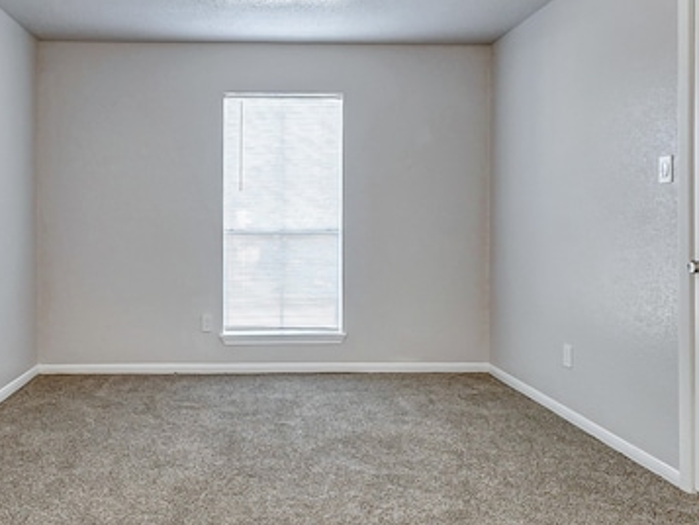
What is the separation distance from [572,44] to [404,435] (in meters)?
2.25

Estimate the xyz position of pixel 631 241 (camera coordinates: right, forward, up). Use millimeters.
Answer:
(1270, 3091, 106)

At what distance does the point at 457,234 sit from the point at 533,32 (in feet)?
4.80

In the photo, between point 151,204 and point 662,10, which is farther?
point 151,204

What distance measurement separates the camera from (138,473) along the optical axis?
8.75 ft

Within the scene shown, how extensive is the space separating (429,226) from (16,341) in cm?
291

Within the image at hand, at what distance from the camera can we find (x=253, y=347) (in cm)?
453

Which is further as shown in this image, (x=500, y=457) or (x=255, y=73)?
(x=255, y=73)

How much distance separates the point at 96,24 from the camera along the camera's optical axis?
3.78m

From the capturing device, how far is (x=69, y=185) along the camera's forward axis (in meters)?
4.23

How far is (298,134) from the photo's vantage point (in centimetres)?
452

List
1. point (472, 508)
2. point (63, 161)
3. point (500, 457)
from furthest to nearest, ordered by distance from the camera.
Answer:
point (63, 161)
point (500, 457)
point (472, 508)

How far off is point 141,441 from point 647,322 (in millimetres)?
2374

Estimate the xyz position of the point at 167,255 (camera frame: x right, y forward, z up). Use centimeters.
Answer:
(-130, 439, 5)

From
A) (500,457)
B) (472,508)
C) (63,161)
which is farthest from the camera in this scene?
(63,161)

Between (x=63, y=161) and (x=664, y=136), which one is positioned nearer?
(x=664, y=136)

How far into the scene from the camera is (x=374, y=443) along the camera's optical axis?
3.17 metres

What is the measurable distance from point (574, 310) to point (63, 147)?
3.42m

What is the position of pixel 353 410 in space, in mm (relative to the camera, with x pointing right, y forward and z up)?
(5, 3696, -825)

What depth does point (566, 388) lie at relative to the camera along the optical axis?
3.69m

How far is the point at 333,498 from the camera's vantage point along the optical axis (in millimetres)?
2524

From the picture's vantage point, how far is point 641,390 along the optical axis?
3.06m

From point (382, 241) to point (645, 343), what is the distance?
199 centimetres
